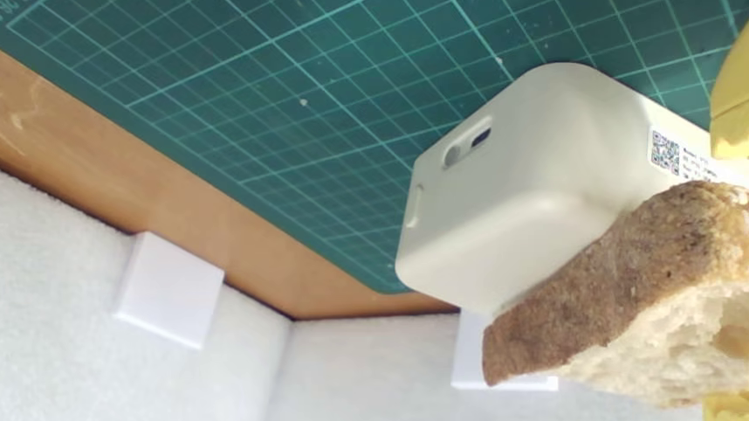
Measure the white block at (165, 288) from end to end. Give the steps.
True size ≈ 7.7 cm
Edge pixels: (125, 272), (215, 308)
Size in the image = sqrt((215 - 125)^2 + (308 - 272)^2) = 97 px
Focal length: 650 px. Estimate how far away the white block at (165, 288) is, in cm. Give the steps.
Distance from the camera = focal length * true size / size in the image = 650 * 7.7 / 97 = 51.6 cm
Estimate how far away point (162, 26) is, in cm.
26.2
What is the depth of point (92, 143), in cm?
36.7
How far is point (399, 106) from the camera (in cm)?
27.8
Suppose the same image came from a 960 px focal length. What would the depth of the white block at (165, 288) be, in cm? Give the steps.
Distance from the camera = focal length * true size / size in the image = 960 * 7.7 / 97 = 76.2 cm
